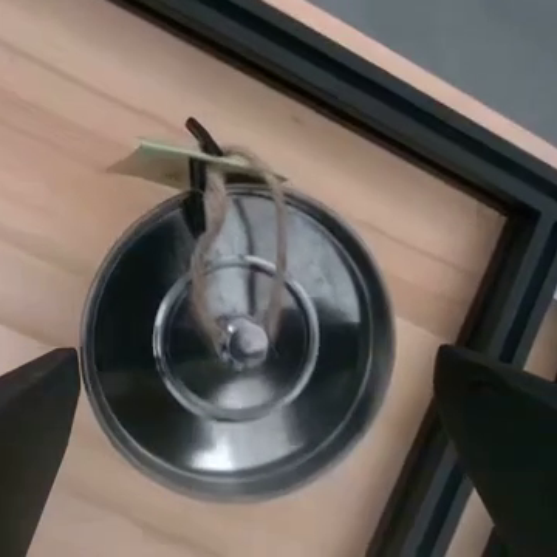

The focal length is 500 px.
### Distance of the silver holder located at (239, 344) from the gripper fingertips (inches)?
0.4 inches

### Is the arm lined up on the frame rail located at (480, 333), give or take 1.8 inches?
no

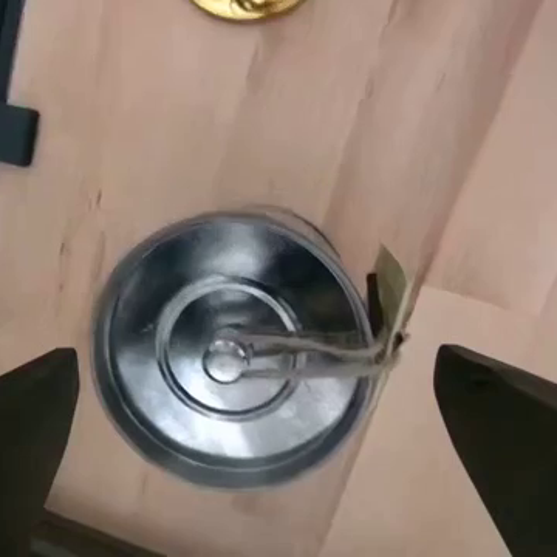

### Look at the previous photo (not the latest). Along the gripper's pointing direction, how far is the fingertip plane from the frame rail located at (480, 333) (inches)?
3.9 inches

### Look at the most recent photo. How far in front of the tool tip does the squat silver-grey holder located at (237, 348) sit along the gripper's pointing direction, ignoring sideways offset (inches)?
0.6 inches

